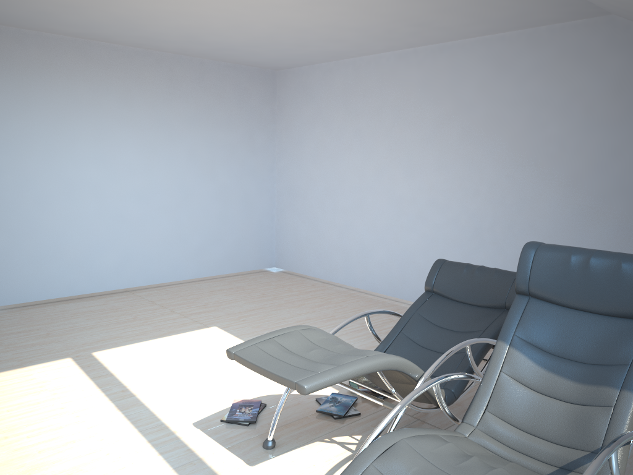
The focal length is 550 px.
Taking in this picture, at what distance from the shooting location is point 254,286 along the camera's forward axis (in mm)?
7211

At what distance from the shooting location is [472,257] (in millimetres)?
5808

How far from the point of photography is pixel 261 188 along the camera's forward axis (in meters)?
8.00

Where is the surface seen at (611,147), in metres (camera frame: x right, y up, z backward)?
(2.54, 0.78, -4.72)

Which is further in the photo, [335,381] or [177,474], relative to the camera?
[177,474]

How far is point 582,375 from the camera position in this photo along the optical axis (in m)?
2.47

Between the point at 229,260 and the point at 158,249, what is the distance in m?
1.11

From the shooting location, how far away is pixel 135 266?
6828 mm

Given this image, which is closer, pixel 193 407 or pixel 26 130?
pixel 193 407

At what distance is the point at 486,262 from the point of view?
224 inches

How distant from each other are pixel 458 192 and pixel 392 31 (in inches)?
70.5

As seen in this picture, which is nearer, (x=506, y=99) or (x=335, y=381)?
(x=335, y=381)

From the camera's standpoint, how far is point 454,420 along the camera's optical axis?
8.70ft

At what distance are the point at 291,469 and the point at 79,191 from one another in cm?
455

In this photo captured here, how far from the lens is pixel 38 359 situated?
14.7ft

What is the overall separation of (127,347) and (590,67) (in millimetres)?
4735

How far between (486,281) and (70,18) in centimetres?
449

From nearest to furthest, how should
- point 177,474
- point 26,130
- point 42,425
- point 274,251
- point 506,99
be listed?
point 177,474 → point 42,425 → point 506,99 → point 26,130 → point 274,251

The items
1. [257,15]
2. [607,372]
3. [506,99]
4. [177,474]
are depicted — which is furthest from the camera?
[506,99]

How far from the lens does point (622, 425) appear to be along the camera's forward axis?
2239 mm

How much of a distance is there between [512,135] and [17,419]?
4.77m

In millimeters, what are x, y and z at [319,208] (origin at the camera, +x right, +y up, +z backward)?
(47, 393, -7502)

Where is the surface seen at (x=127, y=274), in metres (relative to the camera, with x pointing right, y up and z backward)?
(-2.33, -0.45, -6.77)
